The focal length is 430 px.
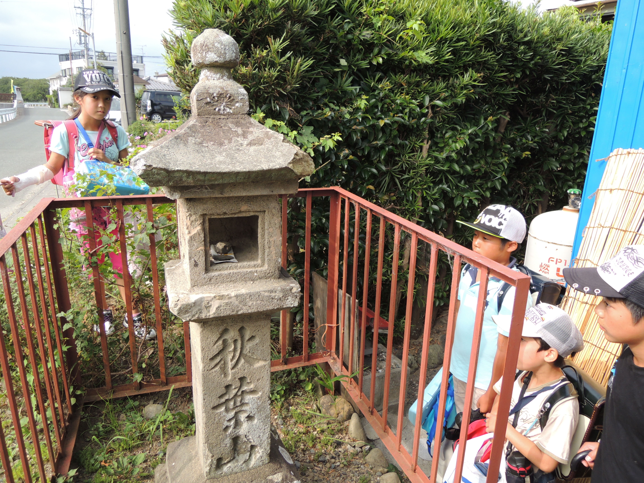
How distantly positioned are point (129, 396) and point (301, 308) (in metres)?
1.43

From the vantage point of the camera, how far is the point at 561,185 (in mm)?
4859

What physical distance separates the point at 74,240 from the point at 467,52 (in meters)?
3.51

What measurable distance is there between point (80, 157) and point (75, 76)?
67cm

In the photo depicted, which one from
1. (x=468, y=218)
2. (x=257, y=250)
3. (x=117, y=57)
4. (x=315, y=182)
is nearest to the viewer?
(x=257, y=250)

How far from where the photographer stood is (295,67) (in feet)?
10.2

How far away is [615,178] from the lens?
118 inches

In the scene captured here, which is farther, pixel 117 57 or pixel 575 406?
pixel 117 57

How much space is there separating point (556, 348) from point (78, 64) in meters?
73.6

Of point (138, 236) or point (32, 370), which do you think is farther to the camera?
point (138, 236)

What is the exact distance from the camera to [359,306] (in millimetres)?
3664

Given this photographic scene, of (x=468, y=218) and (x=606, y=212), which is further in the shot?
(x=468, y=218)

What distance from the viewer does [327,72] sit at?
11.1 feet

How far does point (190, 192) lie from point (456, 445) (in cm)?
177

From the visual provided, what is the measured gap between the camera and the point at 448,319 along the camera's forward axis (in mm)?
1741

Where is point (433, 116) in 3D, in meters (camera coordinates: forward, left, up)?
(3.81, -0.99, 1.10)

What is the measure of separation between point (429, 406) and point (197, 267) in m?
1.48

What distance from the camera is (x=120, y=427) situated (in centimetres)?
288

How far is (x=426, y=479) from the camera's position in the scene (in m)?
2.08

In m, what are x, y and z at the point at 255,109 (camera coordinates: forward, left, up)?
(3.21, 0.49, 0.98)

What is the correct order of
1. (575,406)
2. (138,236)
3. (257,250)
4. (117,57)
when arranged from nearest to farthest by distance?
(575,406)
(257,250)
(138,236)
(117,57)

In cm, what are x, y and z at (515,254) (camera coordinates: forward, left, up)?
(506, -226, -15)

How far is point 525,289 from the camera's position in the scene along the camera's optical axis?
1.39m
